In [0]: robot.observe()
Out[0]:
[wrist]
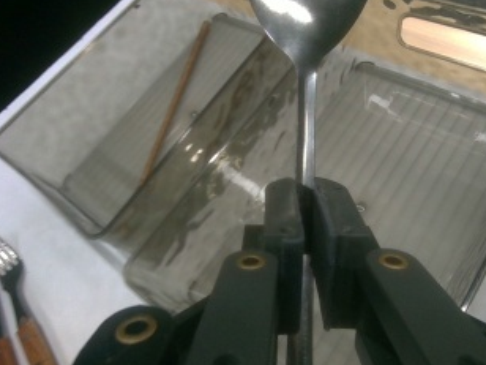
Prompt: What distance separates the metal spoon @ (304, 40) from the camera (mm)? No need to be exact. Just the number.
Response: 84

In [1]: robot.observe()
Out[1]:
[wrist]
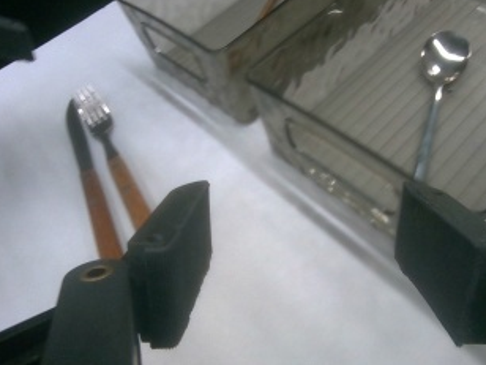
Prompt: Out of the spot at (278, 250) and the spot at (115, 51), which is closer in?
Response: spot at (278, 250)

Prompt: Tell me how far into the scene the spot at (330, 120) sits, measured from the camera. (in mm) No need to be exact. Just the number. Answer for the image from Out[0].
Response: 289

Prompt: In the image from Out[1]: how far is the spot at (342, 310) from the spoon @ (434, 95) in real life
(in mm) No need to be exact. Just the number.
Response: 181

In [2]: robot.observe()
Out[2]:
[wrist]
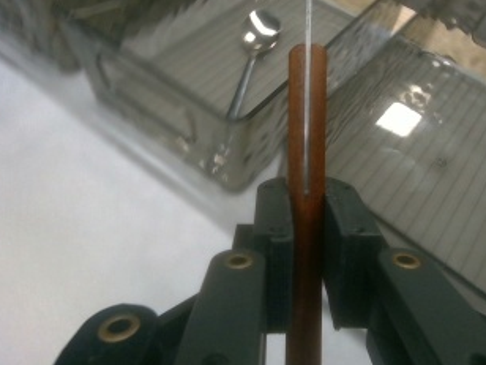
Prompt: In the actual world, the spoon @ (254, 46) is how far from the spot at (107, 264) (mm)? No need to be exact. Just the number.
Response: 220

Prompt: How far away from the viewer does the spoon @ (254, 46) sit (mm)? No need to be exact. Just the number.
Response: 312

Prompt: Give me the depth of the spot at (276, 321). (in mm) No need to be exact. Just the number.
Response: 76

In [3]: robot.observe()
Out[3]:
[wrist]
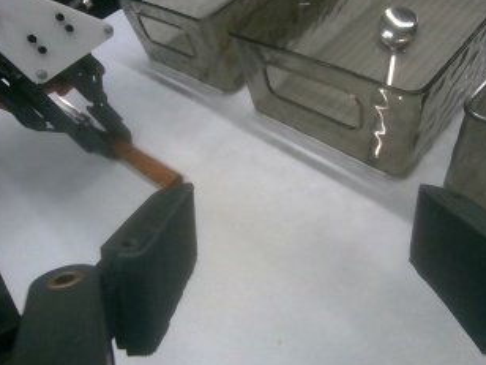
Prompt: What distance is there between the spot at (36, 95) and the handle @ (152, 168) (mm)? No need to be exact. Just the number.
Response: 94

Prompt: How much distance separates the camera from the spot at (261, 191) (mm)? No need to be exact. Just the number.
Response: 254

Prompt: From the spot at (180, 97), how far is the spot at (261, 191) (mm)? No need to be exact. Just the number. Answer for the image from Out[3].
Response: 155

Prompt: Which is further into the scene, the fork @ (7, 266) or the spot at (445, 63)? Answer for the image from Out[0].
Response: fork @ (7, 266)

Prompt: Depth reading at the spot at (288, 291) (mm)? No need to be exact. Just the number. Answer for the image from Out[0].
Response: 72

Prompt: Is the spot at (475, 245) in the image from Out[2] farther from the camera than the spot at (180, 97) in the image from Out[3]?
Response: No

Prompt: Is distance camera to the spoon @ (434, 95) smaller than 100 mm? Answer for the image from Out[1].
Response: No

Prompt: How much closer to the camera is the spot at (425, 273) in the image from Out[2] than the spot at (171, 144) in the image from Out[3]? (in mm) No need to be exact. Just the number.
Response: 248

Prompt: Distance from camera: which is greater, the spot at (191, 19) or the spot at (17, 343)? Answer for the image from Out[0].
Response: spot at (191, 19)

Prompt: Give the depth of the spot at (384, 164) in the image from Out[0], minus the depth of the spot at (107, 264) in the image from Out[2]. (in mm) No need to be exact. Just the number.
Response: 45

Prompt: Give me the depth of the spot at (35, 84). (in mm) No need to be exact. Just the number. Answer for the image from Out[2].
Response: 291

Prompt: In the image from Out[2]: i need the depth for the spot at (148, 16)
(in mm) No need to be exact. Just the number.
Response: 318

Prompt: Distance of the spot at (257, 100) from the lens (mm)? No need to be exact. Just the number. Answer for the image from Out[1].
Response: 218

